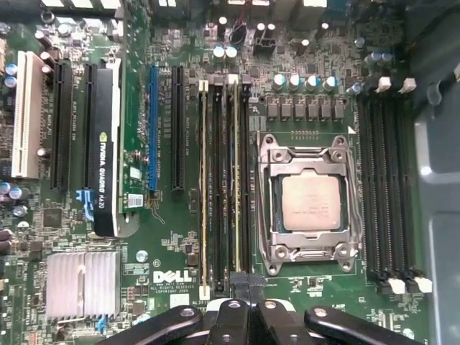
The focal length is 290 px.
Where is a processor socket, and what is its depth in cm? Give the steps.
Pixel: (310, 203)
Endpoints: (309, 147), (309, 261)
Size in the image = 261 - 147 = 114 px
Real size ≈ 8.3 cm
Depth = focal length * real size / size in the image = 290 * 8.3 / 114 = 21.1 cm
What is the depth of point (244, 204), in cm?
20.8
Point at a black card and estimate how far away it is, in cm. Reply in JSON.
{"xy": [104, 144], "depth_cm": 13.6}
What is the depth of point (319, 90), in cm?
22.3
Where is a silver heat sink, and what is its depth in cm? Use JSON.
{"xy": [83, 284], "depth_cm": 18.6}
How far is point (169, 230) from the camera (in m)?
0.203
